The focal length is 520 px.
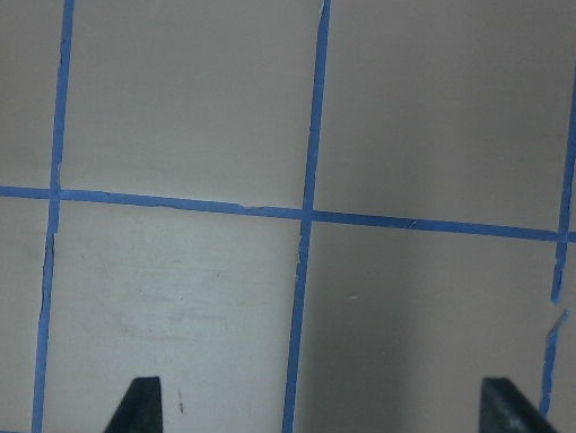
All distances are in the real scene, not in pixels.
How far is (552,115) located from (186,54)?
1.141 feet

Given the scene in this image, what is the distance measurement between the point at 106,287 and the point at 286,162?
0.21m

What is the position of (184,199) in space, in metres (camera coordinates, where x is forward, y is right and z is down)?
(0.495, -0.098, -0.016)

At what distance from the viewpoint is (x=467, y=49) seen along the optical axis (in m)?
0.49

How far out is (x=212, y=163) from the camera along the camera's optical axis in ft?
1.62

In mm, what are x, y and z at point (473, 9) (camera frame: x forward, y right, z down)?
(487, 173, -193)

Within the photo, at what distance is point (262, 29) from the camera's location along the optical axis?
487mm

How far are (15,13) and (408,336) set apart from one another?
1.581 feet

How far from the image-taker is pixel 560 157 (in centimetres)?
49.5

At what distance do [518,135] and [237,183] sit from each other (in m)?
0.27

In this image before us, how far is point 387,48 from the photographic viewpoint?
0.49 metres

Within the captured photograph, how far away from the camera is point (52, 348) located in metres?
0.50

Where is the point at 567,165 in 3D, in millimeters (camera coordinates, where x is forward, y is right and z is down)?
(495, 262, -48)

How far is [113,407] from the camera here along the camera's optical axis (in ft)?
1.66

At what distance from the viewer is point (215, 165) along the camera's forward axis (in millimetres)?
493

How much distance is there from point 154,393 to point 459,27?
0.46m

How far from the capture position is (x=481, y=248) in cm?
49.9

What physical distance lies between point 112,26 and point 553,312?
0.50 m
